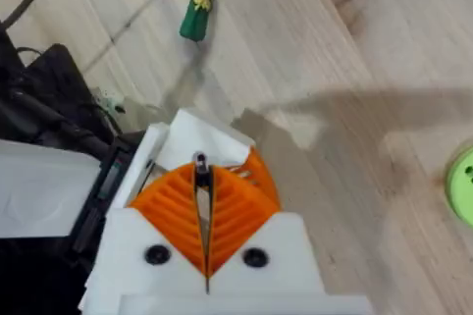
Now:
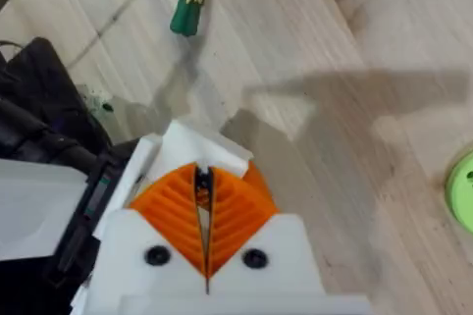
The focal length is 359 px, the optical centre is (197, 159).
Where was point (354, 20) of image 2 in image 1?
[354, 24]
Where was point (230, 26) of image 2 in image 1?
[236, 30]
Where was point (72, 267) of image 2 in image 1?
[85, 249]
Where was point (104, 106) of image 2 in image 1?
[116, 108]
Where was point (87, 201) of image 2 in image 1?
[101, 185]
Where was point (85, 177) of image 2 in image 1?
[99, 162]
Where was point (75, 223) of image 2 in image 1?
[89, 205]
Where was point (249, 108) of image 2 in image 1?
[255, 108]
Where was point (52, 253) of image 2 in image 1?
[68, 233]
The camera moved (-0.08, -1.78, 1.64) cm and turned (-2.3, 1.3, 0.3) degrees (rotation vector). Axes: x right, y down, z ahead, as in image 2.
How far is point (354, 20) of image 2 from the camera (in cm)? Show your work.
In image 1: (354, 24)
Lens distortion: small
Corrected for the turn = (354, 24) rotated by (2.3, -1.3, -0.3) degrees = (346, 8)
Parallax in y = 8 - 20 = -12 px
Pixels from centre = 8 - 159 = -151 px
Depth = (focal length * move down - pixels from centre * move ahead) / parallax = (359 * (-1.78) - (-151) * 1.64) / (-12) = (-639.02 - (-247.64)) / (-12) = -391.38 / (-12) = 32.6 cm
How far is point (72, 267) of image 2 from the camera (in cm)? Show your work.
In image 1: (85, 249)
Lens distortion: small
Corrected for the turn = (85, 249) rotated by (2.3, -1.3, -0.3) degrees = (78, 235)
Parallax in y = 235 - 267 = -32 px
Pixels from centre = 235 - 159 = 76 px
Depth = (focal length * move down - pixels from centre * move ahead) / parallax = (359 * (-1.78) - 76 * 1.64) / (-32) = (-639.02 - 124.64) / (-32) = -763.66 / (-32) = 23.9 cm
